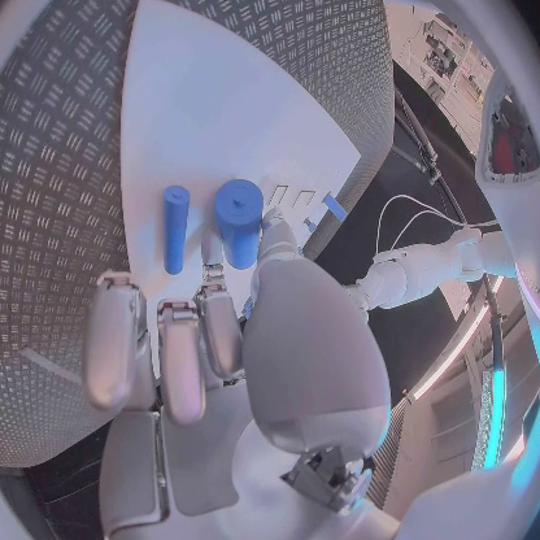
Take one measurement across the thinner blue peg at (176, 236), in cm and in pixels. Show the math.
Real size ~ 5.0 cm
Edges: (176, 186), (176, 274)
Apparent size = 274 - 186 = 88 px
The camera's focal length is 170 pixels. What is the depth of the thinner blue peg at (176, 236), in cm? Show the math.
Depth = focal length * real size / apparent size = 170 * 5.0 / 88 = 9.7 cm
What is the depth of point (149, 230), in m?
0.096
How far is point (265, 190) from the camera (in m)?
0.149
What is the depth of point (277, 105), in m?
0.095
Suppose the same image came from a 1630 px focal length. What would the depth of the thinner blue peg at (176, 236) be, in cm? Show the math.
Depth = focal length * real size / apparent size = 1630 * 5.0 / 88 = 92.6 cm
